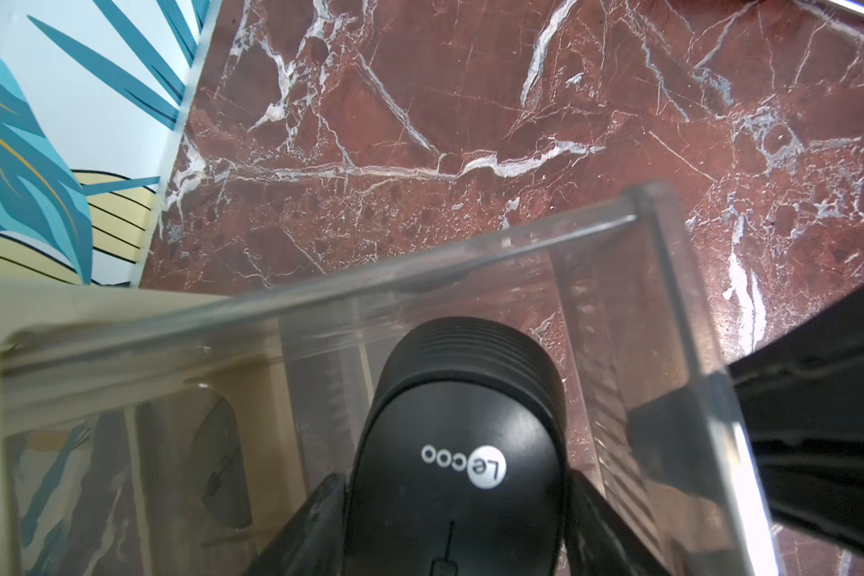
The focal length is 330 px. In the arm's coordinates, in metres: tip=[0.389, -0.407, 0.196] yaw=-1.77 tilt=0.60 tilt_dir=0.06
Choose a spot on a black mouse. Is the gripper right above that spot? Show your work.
Black mouse: at (455, 412)
Where the gripper would land: (452, 484)
Error right in the picture ~ 0.004 m
Error up in the picture ~ 0.022 m
Picture right, in the arm's axes = (cos(yaw), sin(yaw)) = (cos(-1.77), sin(-1.77)) = (-0.198, -0.980)
Picture up, in the arm's axes = (-sin(yaw), cos(yaw)) = (0.980, -0.198)
Move = error right * picture right + error up * picture up = 0.004 * (-0.198, -0.980) + 0.022 * (0.980, -0.198) = (0.021, -0.008) m
Target = tip + move = (0.389, -0.407) + (0.021, -0.008) = (0.410, -0.415) m
Distance to move = sqrt(0.021**2 + (-0.008)**2) = 0.022 m
Lined up (within 0.02 m)? 0.022 >= 0.02, so no
